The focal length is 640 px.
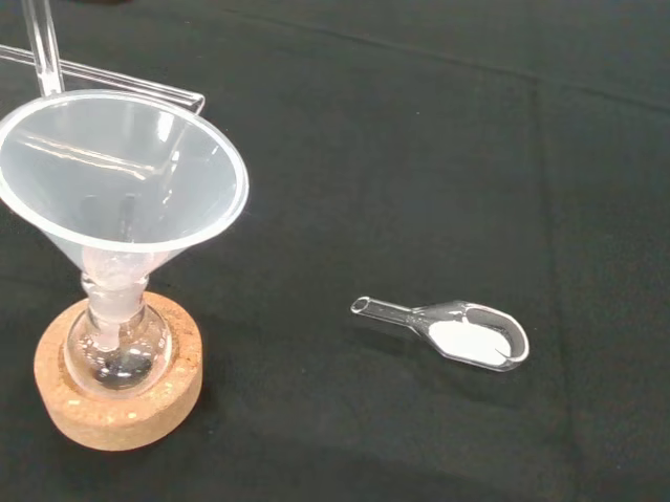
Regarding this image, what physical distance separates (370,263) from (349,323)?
0.170 feet

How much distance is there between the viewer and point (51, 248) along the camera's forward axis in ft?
1.283

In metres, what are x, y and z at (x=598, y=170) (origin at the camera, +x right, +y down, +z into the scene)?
(0.217, -0.067, 0.530)

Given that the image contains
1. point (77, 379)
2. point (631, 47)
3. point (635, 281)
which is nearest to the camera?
point (77, 379)

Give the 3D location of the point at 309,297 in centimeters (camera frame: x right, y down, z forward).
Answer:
(-1.6, 2.9, 39.7)

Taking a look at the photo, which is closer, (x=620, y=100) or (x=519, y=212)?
(x=519, y=212)

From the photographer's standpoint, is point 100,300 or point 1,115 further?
point 1,115

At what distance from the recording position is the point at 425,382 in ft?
1.213

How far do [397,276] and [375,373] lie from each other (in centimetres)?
7.7

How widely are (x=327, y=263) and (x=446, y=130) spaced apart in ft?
0.615

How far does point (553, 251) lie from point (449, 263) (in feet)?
0.270

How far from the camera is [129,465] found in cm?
31.3

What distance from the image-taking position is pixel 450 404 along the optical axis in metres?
0.363

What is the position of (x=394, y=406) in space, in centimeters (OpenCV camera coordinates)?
(3.3, 8.6, 35.7)

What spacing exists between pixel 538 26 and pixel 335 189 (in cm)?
35.8

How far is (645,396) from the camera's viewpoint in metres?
0.388

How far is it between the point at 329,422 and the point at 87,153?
0.605 ft

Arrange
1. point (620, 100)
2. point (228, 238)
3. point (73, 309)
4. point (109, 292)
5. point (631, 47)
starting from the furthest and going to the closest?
1. point (631, 47)
2. point (620, 100)
3. point (228, 238)
4. point (73, 309)
5. point (109, 292)

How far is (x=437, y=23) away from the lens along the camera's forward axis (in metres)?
0.650

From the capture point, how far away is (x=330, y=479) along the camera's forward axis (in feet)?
1.062

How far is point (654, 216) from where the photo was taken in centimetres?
50.3

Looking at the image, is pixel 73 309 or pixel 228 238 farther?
pixel 228 238

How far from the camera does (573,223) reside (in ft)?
1.581
